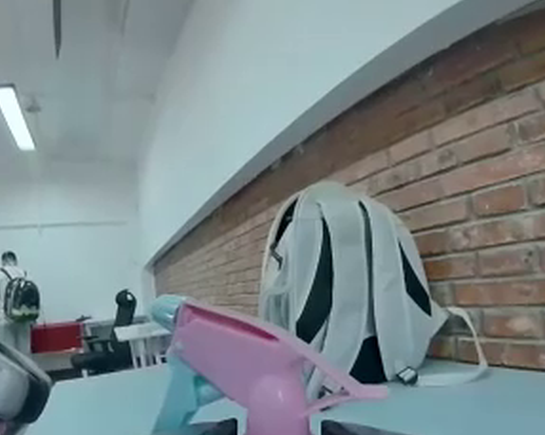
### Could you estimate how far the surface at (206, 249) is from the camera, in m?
1.919 metres, roughly.

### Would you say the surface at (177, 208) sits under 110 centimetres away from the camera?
nope

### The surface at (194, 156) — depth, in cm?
The surface at (194, 156) sits about 166.2 centimetres away.

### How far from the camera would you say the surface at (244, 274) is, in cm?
I'd say 141.4 centimetres.

